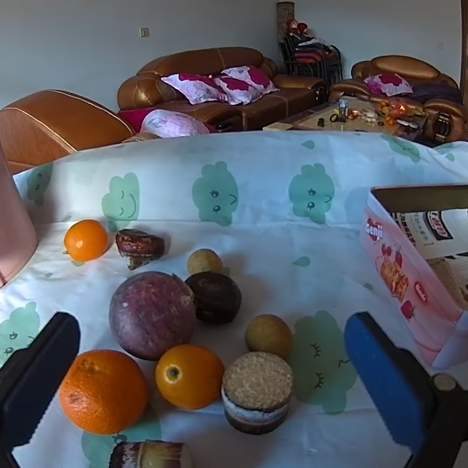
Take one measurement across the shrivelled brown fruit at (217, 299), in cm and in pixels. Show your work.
True size ≈ 3.6 cm
Endpoints: (208, 271), (225, 323)
Apparent size = √((225 − 208)² + (323 − 271)²) = 55 px
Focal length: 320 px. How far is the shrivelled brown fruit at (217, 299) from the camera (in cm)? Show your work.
Distance = focal length × true size / apparent size = 320 × 3.6 / 55 = 20.9 cm
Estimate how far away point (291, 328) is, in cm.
19.1
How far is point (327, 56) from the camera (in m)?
3.475
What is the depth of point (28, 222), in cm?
29.8
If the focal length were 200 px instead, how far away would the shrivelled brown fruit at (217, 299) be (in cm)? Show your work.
Distance = focal length × true size / apparent size = 200 × 3.6 / 55 = 13.1 cm
